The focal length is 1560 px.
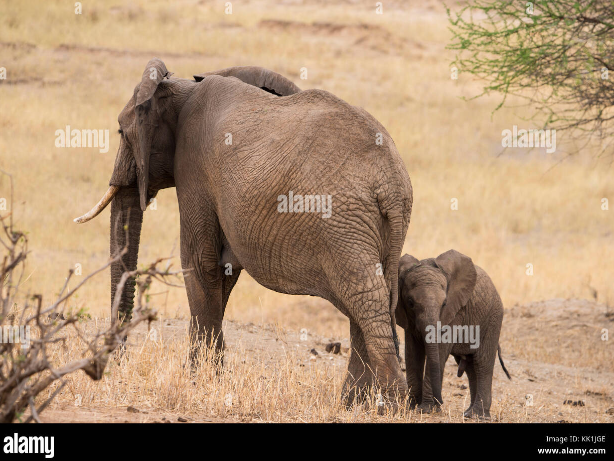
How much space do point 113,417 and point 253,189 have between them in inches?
125

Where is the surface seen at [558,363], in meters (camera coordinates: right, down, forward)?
(4.11, 2.17, 25.51)

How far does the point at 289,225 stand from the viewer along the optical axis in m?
12.8

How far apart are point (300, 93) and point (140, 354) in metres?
2.71

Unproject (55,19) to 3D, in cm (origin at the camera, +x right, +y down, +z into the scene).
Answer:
(-1283, -1073, 7952)

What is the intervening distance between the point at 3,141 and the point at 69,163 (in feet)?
6.93

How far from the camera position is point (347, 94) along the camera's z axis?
6581 cm

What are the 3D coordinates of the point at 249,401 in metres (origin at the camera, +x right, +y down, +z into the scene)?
(-0.44, 1.31, 11.93)

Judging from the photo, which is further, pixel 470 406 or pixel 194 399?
pixel 470 406

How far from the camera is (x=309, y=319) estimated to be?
3207 centimetres

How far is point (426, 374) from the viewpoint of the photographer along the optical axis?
14762 mm

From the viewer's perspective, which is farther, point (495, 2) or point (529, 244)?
point (529, 244)

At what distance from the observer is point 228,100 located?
48.3ft

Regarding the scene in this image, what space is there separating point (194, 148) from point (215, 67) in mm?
53344

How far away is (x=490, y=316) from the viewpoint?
1769 cm

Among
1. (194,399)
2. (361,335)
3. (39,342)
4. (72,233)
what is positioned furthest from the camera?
(72,233)

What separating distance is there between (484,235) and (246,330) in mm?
23481

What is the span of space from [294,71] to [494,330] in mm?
53137

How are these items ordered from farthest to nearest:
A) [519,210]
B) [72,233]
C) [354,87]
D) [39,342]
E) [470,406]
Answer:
[354,87]
[519,210]
[72,233]
[470,406]
[39,342]

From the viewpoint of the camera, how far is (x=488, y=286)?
1771 cm

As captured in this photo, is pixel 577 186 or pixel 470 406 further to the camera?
pixel 577 186

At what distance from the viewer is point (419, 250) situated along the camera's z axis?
134ft

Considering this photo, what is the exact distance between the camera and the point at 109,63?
67.2 meters
